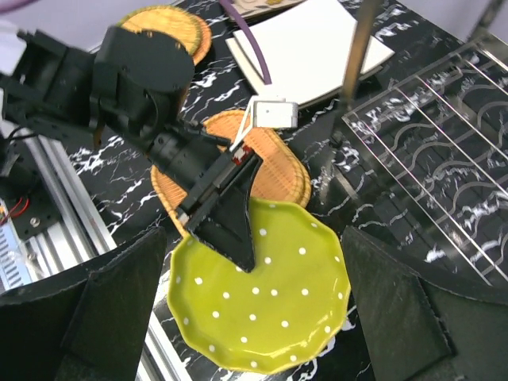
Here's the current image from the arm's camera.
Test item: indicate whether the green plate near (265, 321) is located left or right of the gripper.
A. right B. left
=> A
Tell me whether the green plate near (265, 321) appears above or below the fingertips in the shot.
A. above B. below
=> B
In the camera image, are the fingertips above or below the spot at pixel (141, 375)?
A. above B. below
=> A
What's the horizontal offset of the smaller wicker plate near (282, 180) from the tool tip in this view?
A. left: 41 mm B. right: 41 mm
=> B
